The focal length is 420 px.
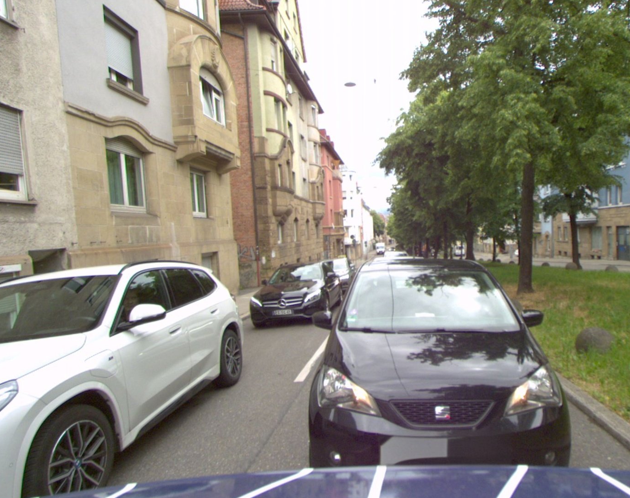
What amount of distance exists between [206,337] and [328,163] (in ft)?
147

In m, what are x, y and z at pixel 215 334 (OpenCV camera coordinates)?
(-1.10, 1.00, 5.09)

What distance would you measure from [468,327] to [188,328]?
2.89 m

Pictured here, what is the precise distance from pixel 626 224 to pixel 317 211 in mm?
24812

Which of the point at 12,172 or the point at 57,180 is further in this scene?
the point at 57,180

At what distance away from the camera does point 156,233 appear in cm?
1274

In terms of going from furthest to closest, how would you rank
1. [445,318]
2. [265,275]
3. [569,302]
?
1. [265,275]
2. [569,302]
3. [445,318]

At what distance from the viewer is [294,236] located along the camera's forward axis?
2856 centimetres

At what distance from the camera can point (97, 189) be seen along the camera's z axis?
10491 millimetres

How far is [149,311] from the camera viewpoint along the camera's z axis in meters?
4.41

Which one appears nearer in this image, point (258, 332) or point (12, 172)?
point (12, 172)

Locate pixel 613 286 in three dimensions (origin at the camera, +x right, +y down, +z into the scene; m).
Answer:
(8.75, 1.08, 10.95)

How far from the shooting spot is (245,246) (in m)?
23.5

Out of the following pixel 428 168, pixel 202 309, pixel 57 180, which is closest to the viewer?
pixel 202 309

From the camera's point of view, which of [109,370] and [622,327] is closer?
[109,370]

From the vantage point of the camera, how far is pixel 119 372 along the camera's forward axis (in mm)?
3417

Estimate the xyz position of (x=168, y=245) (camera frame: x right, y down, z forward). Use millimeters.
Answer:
(-4181, -102, 13260)

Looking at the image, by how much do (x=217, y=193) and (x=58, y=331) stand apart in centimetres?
1260

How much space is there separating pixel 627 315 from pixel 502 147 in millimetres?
3840

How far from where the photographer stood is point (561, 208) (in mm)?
16772

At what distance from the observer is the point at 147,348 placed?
3.86 m

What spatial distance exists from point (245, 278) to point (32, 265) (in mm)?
14504

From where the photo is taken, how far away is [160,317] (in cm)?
439
